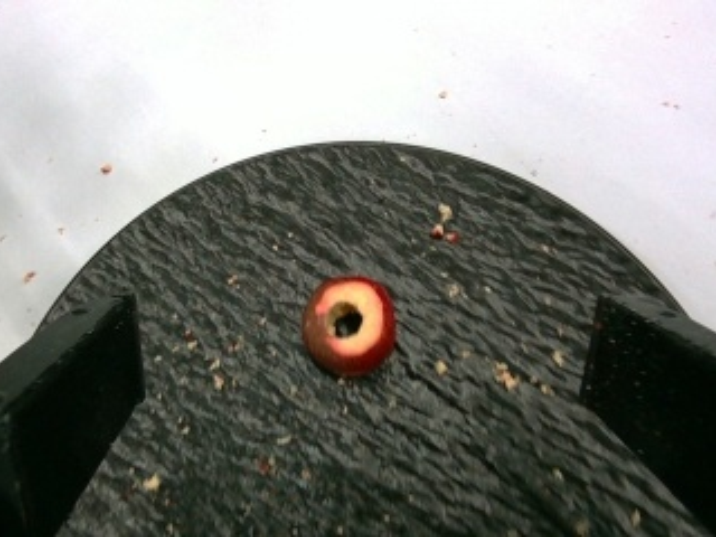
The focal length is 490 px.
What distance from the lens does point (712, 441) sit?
0.072 meters

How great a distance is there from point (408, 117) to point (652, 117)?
91 mm

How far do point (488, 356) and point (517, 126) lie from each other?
0.315ft

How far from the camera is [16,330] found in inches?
6.80

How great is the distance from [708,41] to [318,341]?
0.649 ft

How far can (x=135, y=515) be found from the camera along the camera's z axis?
0.137 meters

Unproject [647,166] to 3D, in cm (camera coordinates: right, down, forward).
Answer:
(10.5, -3.7, 18.5)

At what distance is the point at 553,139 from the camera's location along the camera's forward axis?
7.54 inches

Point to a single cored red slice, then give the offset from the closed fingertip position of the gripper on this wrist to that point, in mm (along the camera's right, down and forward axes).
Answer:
(352, 325), offset (-1, 10, 31)

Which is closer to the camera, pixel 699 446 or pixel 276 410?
pixel 699 446

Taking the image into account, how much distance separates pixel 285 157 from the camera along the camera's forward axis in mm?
168

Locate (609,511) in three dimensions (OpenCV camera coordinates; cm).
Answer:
(6.5, 6.4, 13.2)

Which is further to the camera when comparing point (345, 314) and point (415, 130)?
point (415, 130)

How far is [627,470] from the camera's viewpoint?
13.5 cm

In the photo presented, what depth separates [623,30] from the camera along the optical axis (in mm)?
210

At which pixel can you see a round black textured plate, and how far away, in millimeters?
(291, 448), 145 millimeters

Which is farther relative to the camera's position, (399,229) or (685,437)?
(399,229)

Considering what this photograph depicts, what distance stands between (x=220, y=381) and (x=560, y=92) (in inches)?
6.69

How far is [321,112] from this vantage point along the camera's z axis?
7.99 inches
